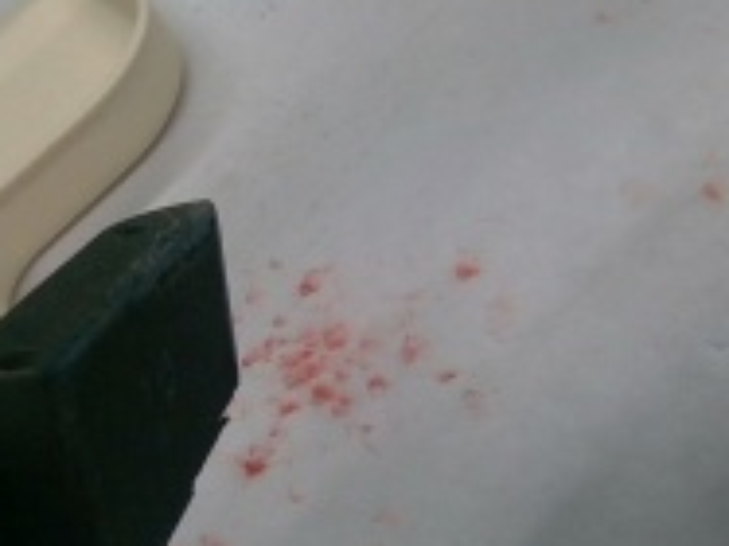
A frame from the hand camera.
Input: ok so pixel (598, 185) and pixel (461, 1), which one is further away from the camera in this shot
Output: pixel (461, 1)
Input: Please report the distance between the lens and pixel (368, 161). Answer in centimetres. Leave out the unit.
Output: 17.8
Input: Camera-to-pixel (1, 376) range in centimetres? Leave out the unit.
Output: 7.2
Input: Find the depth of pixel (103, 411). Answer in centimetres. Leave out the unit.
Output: 7.8
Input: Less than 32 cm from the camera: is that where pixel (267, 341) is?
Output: Yes.
